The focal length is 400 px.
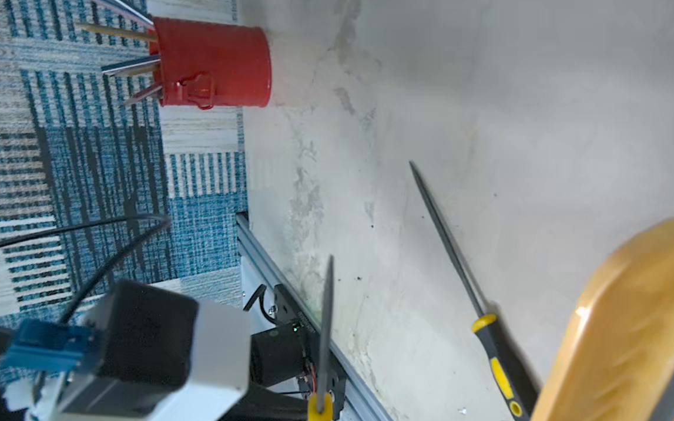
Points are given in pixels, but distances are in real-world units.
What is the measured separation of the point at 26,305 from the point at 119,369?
2.262ft

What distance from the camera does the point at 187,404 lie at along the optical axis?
0.489ft

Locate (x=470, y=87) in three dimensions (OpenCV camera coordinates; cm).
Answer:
(8.0, -6.8, 22.7)

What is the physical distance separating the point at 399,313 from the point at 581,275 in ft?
0.578

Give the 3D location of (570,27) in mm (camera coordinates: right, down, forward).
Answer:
(107, -79, 167)

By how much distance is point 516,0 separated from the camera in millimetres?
192

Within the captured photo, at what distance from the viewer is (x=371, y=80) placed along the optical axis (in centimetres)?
32.3

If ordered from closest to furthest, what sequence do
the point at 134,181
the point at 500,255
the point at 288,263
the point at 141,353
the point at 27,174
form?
the point at 141,353 → the point at 500,255 → the point at 288,263 → the point at 27,174 → the point at 134,181

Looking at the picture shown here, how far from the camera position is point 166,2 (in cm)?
63.4

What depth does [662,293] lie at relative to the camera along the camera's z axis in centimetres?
12.5

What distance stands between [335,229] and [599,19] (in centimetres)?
30.4

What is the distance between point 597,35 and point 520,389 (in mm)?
176

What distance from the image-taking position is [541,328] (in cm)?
20.0

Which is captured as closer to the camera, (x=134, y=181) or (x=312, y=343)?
(x=312, y=343)

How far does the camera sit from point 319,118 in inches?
16.56

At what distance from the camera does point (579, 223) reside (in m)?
0.173

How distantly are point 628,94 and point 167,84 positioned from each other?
0.461 metres

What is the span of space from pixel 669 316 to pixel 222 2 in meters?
0.687

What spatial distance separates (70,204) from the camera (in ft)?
2.213

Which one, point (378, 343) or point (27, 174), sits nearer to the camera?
point (378, 343)

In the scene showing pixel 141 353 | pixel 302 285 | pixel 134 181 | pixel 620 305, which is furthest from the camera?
pixel 134 181

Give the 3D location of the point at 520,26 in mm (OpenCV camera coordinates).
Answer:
(94, -88, 191)

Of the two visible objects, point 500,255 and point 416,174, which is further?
point 416,174
